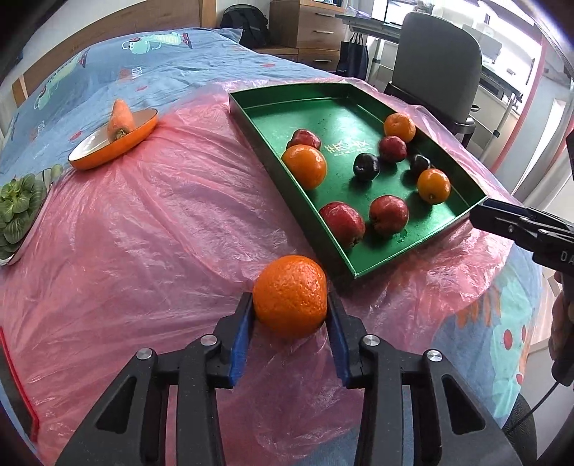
Prompt: Find the distance between the point at (279, 75) and the point at (141, 151). [centimetres] Roughly is fine. Write numbers in words.
Response: thirty-six centimetres

Prompt: Of the point at (279, 75) and the point at (141, 151), which has the smaller depth?
Response: the point at (141, 151)

Prompt: Range to the point at (184, 302), in centimetres? Roughly is fine. Write numbers in words.
Response: thirteen centimetres

Prompt: I need to know which is nearer the camera, the point at (134, 291) or the point at (412, 276).
Response: the point at (134, 291)

Prompt: Find the depth of the point at (254, 376). [centimetres] Roughly is fine. Write numbers in words.
Response: eleven centimetres

